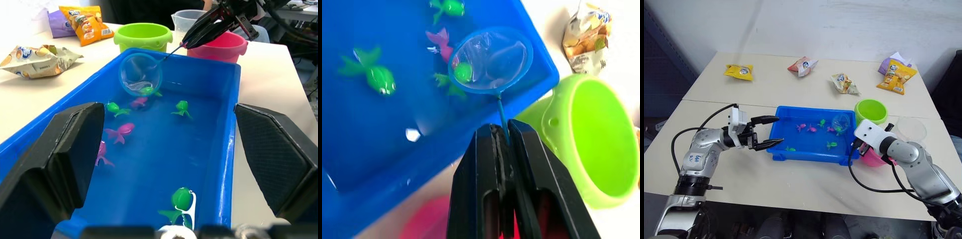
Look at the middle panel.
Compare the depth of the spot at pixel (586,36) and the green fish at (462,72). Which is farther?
The spot at pixel (586,36)
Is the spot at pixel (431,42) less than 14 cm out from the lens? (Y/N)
N
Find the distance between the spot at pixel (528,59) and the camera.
Approx. 15.3 cm
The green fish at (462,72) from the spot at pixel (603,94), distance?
Approx. 13.2 cm
